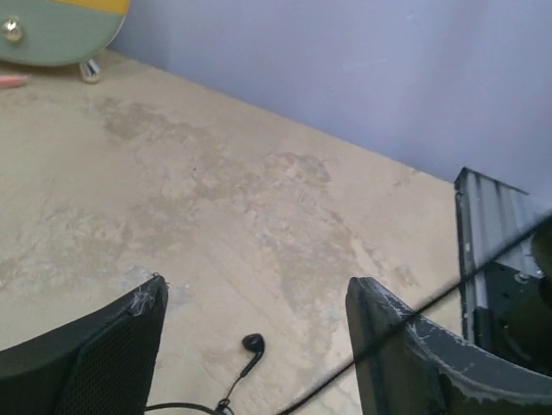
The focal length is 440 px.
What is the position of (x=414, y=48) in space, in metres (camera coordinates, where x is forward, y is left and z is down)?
(0.563, -0.180, -0.205)

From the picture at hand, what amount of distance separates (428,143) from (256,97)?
0.855 ft

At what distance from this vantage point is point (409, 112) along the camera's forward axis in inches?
23.99

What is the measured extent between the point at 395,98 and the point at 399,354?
1.798 feet

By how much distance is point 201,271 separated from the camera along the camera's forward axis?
1.229 ft

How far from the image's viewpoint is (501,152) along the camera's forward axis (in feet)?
1.973

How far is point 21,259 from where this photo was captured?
340 millimetres

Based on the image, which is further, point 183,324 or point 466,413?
point 183,324

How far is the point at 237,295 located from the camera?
0.365m

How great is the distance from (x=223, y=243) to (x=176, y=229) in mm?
46

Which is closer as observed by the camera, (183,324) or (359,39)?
(183,324)

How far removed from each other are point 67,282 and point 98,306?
0.107ft

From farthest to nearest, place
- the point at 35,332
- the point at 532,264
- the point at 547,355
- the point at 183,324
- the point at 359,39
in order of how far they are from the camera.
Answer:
1. the point at 359,39
2. the point at 532,264
3. the point at 547,355
4. the point at 183,324
5. the point at 35,332

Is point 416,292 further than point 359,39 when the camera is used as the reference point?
No

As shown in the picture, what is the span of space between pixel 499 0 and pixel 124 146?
0.461 meters

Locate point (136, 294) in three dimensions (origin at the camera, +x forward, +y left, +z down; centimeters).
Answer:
(12.7, 4.0, 2.5)

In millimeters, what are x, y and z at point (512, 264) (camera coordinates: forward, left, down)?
(483, -267, 64)

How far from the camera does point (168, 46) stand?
66.5 cm

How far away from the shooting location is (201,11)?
2.040 ft

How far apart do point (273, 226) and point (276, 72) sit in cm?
28.7

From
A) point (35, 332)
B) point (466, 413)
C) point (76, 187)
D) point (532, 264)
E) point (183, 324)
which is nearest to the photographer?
point (466, 413)

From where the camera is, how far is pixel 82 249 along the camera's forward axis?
361 millimetres

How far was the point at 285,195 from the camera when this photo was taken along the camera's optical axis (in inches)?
19.10
